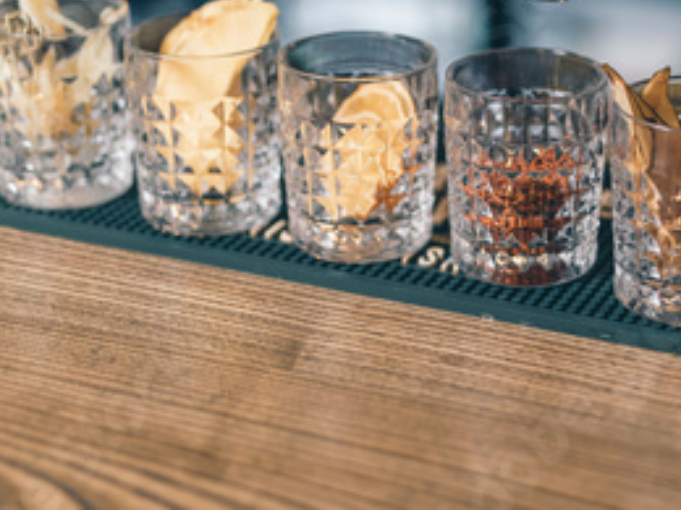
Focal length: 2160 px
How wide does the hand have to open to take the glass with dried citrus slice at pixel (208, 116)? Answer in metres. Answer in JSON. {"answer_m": 0.08}
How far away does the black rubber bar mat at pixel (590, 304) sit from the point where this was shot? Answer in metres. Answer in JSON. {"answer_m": 1.15}
